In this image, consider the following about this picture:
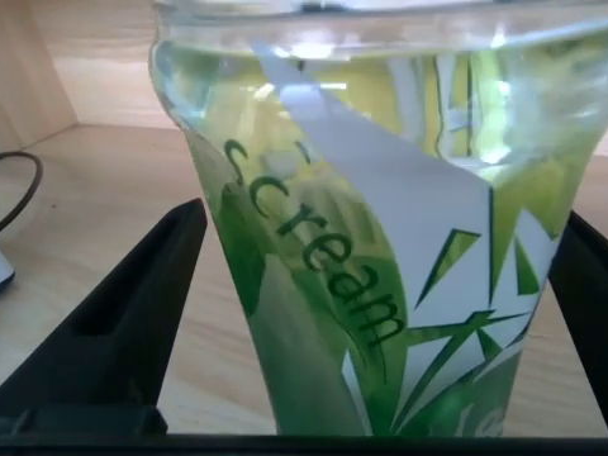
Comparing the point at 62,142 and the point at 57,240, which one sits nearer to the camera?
the point at 57,240

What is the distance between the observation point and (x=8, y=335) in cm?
24.3

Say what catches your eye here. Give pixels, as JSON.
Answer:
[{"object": "bottle", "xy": [379, 253]}]

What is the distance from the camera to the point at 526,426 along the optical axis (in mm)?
161

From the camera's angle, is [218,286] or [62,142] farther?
[62,142]

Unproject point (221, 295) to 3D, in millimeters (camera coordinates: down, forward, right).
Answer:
(40, 247, -47)

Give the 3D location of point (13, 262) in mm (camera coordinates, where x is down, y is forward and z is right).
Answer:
(24, 304, -199)

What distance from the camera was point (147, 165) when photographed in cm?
41.4

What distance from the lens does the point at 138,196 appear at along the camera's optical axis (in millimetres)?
361

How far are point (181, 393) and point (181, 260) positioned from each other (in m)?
0.115

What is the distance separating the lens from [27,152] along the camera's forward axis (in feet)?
1.587

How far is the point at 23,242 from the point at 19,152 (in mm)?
186

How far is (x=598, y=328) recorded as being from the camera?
85 millimetres

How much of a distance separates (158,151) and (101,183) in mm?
67

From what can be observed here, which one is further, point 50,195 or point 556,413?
point 50,195

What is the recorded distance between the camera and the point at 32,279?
0.284 metres

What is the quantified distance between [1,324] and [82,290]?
0.140ft

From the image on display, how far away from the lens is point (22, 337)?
24.0 centimetres
